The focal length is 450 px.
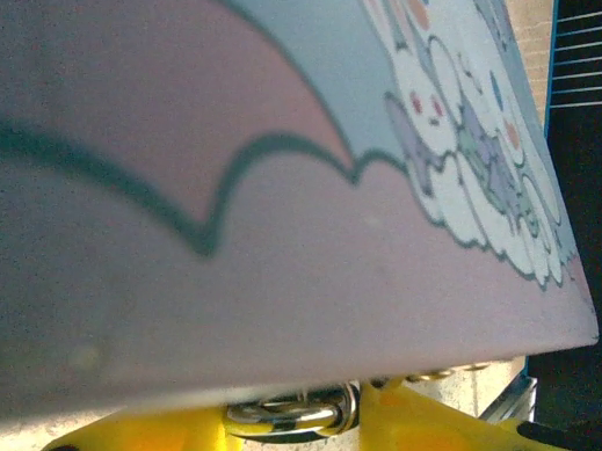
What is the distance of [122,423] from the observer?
6.8 cm

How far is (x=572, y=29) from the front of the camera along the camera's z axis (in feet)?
1.954

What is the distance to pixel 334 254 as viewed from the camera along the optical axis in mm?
41

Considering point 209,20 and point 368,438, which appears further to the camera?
point 368,438

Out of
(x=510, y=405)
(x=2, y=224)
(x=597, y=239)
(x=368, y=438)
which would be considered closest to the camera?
(x=2, y=224)

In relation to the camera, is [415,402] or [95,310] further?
[415,402]

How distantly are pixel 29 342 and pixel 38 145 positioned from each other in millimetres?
11

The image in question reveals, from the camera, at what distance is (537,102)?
0.527m

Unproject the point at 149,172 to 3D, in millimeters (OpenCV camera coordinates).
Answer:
(-10, -4, 30)

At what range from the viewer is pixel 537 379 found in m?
0.616

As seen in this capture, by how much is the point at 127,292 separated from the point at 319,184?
21mm

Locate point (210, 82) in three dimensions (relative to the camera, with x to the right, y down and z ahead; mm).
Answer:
(-7, -11, 35)

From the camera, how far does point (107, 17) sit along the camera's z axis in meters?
0.031

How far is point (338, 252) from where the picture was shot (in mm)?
42

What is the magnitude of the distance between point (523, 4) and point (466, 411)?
15.44 inches

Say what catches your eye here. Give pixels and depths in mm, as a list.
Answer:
- lavender cartoon tin [263, 190]: 37 mm

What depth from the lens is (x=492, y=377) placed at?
0.459 metres
